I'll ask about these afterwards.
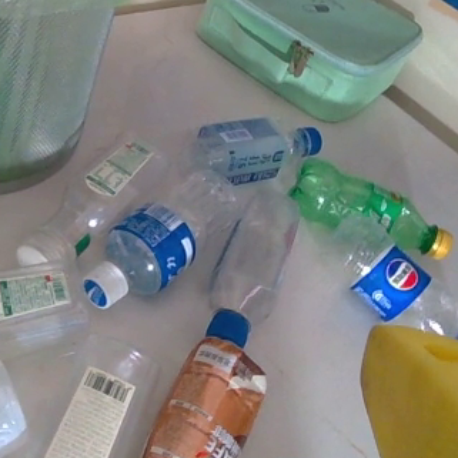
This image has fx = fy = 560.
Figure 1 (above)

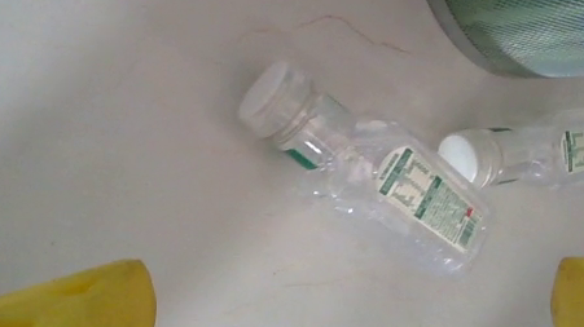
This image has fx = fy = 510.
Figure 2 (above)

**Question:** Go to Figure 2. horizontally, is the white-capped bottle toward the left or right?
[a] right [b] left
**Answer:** a

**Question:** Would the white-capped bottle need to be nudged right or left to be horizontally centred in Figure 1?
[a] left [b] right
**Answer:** b

